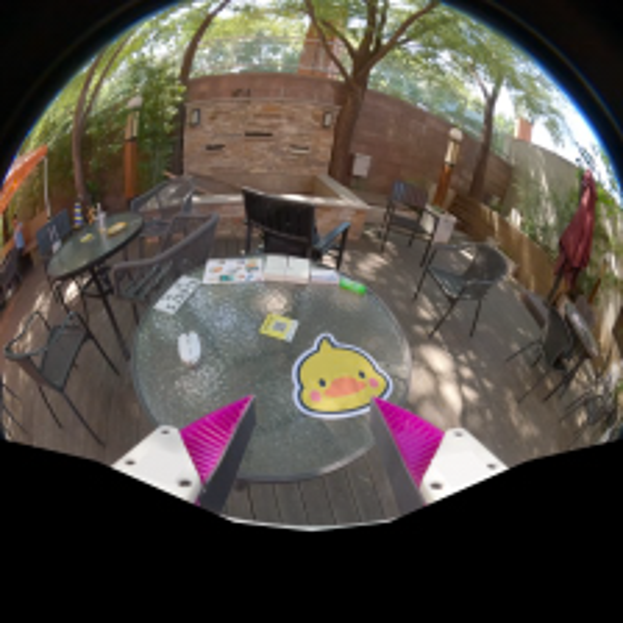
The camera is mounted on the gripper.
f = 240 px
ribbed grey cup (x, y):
can't see any ribbed grey cup
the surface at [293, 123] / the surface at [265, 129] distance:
0.48 meters
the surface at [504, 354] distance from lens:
1.76 meters
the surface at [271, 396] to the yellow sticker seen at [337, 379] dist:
0.16 meters
